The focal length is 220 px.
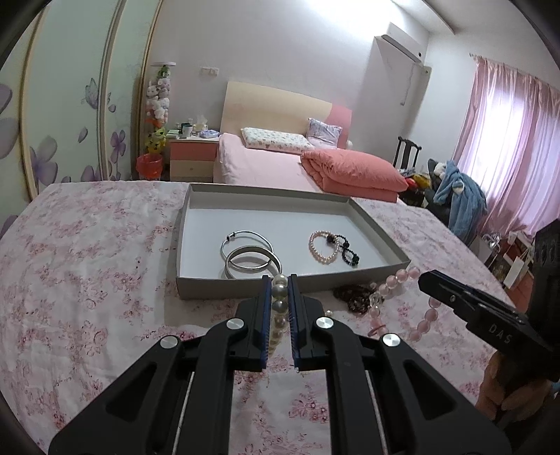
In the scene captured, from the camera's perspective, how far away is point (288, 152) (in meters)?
1.886

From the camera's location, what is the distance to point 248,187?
0.373m

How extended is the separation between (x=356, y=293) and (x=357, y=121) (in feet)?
8.971

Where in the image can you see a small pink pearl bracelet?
[322, 249]

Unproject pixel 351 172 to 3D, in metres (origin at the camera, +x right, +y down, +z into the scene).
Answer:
(0.458, -0.345, 1.279)

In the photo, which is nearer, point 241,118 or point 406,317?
point 406,317

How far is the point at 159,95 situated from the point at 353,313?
214.3 centimetres

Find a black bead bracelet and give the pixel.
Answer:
(345, 250)

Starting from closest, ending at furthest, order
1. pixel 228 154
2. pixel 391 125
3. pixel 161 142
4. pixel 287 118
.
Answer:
pixel 228 154 → pixel 161 142 → pixel 287 118 → pixel 391 125

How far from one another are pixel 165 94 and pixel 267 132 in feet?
3.540

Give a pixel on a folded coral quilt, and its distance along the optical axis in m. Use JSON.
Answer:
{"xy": [350, 172], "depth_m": 1.276}

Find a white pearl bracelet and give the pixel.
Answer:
(279, 303)

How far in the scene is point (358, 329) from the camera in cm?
21.4

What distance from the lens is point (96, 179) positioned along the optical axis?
3.409ft

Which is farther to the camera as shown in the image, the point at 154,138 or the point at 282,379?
the point at 154,138

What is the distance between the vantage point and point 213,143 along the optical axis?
176.7cm

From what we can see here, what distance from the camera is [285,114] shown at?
206.8 cm

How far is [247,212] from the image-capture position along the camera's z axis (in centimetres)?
36.3

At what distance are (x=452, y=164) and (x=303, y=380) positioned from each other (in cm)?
239.4

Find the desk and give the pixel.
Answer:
[88,280]

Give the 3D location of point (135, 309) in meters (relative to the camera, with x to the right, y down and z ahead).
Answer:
(-0.144, 0.082, 0.170)

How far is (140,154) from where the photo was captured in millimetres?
1798
